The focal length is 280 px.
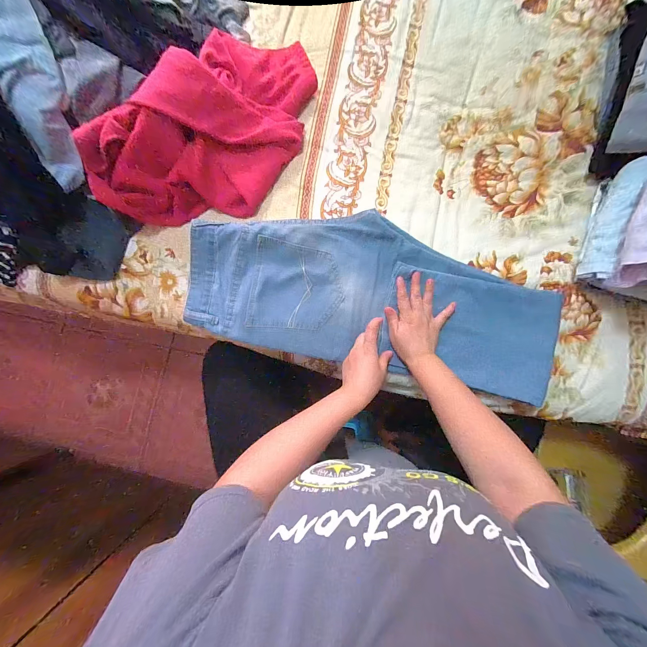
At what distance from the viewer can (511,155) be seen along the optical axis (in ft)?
1.78

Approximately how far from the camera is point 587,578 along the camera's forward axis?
0.676 ft

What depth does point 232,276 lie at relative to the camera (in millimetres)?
502

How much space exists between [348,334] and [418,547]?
1.085 ft

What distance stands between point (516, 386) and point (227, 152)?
0.64 m

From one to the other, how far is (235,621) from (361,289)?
43.3cm

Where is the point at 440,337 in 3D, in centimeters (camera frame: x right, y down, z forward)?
(20.9, 2.5, 50.9)

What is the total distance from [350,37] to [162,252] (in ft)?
1.80

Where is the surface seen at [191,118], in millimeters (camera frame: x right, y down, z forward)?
(-213, -331, 459)

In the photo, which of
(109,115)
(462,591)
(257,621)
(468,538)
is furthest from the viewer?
(109,115)

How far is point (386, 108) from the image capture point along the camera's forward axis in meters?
0.55

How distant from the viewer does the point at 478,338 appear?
504 mm

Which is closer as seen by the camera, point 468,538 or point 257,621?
point 257,621

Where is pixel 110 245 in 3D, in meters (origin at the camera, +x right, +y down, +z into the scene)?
(-0.385, -0.141, 0.514)

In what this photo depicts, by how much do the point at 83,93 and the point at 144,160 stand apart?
0.12 meters

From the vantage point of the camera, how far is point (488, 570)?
20.8cm

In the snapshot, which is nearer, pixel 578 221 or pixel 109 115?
pixel 109 115

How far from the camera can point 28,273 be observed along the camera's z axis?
1.743ft

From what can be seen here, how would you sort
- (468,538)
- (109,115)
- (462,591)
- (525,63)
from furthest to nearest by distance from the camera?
(525,63) → (109,115) → (468,538) → (462,591)

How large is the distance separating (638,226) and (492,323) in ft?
0.77

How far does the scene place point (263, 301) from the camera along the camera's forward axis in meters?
0.50

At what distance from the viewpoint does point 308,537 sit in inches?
8.76

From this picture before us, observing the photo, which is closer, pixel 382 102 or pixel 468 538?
pixel 468 538
